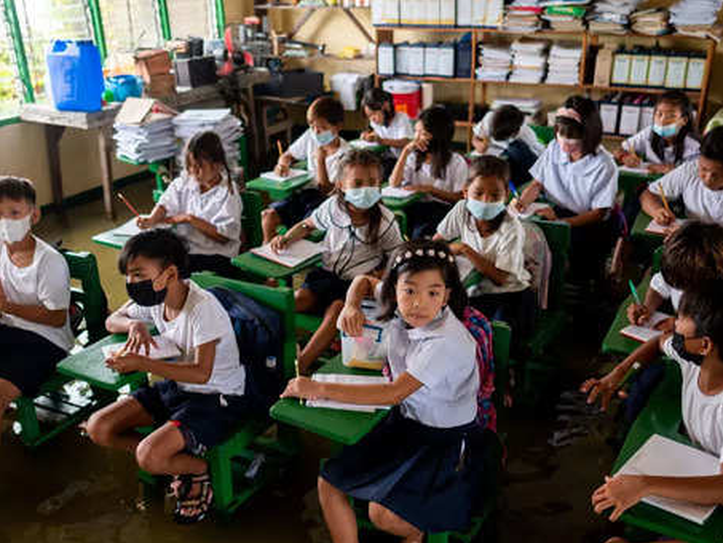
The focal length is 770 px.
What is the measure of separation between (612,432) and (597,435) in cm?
6

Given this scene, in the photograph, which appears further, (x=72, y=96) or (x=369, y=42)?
(x=369, y=42)

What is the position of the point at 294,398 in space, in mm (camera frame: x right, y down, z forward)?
(-196, 370, 2232)

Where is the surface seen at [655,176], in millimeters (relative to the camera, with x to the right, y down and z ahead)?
(1546, -498, 4134)

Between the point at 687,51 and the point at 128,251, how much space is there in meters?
5.16

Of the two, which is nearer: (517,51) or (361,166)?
(361,166)

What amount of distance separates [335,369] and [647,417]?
0.90 metres

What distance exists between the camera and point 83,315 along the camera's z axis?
3.18m

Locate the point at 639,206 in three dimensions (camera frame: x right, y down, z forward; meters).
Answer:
(1.54, -0.35, 4.33)

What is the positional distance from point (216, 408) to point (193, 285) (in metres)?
0.42

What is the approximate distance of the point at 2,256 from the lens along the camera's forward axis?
9.77 feet

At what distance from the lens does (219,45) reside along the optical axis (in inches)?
259

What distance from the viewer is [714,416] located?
1926mm

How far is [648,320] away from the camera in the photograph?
2.62 m

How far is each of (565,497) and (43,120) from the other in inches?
175

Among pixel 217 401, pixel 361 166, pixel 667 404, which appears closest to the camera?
pixel 667 404

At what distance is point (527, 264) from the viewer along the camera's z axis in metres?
3.28

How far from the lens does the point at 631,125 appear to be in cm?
628

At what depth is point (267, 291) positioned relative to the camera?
2.63 metres

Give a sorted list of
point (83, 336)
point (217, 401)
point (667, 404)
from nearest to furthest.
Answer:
point (667, 404)
point (217, 401)
point (83, 336)

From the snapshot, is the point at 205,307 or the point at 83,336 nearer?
the point at 205,307

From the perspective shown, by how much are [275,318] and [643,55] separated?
4.64m

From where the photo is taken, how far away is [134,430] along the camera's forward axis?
277 cm
